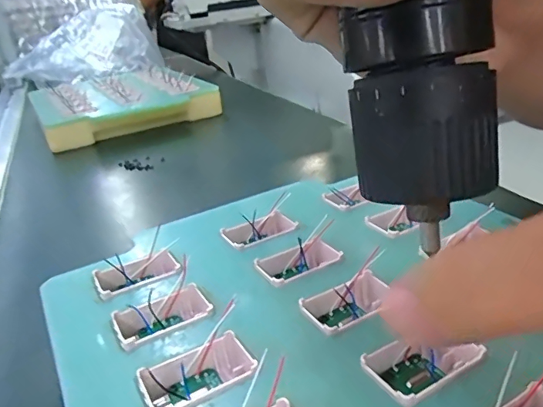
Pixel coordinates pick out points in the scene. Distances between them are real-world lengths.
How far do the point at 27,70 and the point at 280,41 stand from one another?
38.5 centimetres

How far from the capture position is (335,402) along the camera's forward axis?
0.124 m

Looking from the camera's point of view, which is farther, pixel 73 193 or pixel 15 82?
pixel 15 82

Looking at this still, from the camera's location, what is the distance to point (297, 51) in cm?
65.7

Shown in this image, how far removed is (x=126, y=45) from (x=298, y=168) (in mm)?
312

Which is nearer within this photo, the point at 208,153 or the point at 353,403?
the point at 353,403

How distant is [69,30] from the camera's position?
0.715m

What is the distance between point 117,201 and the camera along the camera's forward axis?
0.520 m

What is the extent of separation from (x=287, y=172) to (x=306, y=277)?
1.536 ft

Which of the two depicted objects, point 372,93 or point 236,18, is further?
point 236,18

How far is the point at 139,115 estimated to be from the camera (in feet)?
1.524

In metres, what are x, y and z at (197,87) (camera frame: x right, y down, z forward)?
(-0.079, -0.125, 0.510)

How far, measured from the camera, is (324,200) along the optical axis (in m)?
0.230

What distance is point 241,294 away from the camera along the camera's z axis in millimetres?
167

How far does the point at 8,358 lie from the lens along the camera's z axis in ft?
1.319

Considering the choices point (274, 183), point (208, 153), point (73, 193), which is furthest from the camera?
point (274, 183)

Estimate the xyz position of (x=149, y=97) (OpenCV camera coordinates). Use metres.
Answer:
(-0.128, -0.111, 0.497)

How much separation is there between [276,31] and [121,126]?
0.330 meters

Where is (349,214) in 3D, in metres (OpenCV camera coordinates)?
(0.036, 0.005, 0.216)

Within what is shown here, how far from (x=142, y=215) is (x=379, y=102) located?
48.0 centimetres

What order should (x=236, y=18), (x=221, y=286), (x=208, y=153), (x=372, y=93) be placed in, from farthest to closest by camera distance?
(x=236, y=18) → (x=208, y=153) → (x=221, y=286) → (x=372, y=93)

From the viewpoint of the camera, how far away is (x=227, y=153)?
59.0 cm

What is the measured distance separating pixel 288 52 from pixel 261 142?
14.8cm
